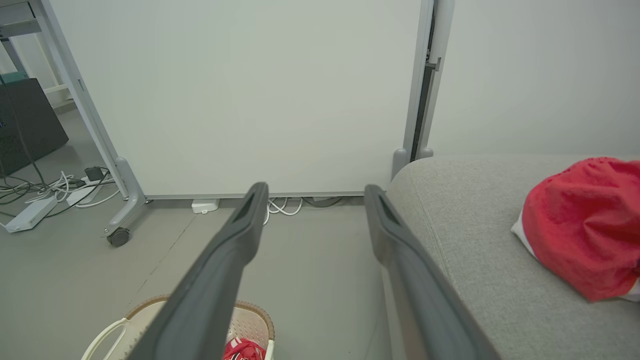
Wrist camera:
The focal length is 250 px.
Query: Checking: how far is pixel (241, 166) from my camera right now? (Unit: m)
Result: About 0.833 m.
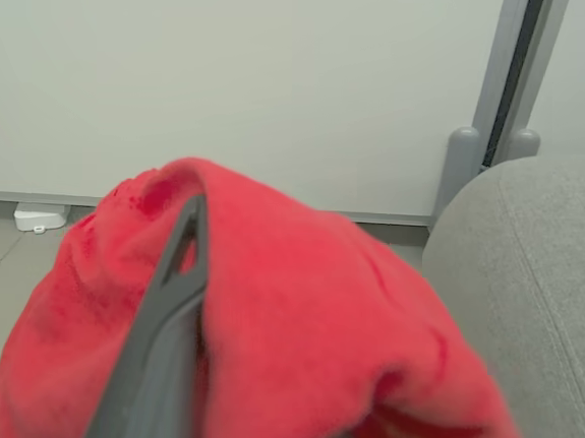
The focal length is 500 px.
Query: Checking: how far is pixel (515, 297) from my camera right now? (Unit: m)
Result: About 0.359 m.
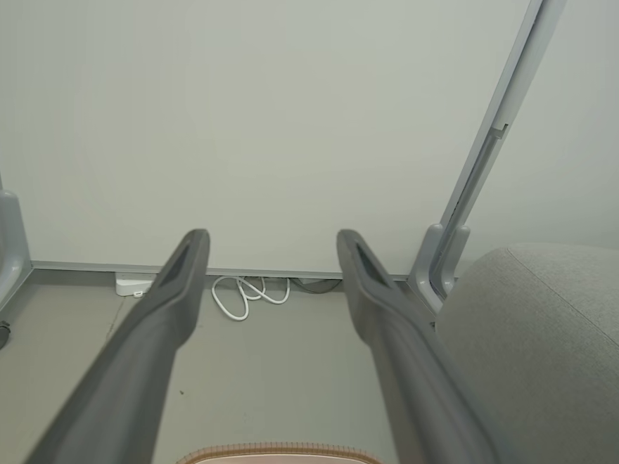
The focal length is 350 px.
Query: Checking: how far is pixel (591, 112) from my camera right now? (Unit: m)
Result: About 0.794 m.
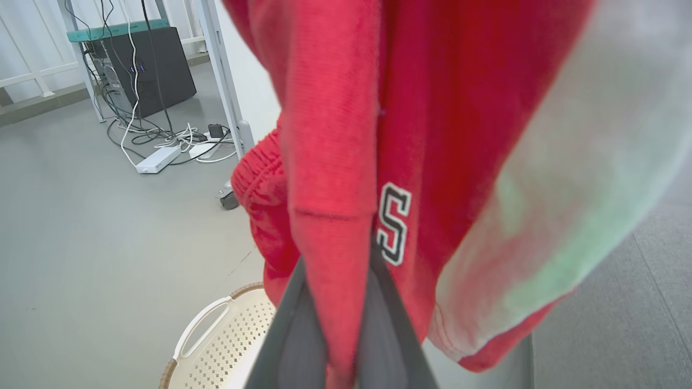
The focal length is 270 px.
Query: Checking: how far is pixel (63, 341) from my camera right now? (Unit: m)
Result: About 0.545 m.
